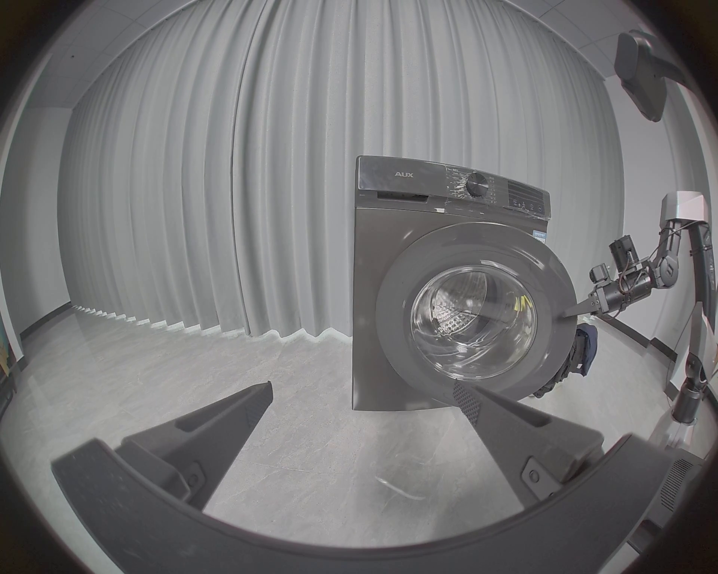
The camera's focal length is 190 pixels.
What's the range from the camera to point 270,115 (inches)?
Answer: 28.9
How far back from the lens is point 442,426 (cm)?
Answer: 60.6
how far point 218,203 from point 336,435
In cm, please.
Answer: 122.5
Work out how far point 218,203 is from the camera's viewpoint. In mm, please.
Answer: 866
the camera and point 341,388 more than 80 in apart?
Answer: No
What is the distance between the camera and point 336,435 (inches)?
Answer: 23.0
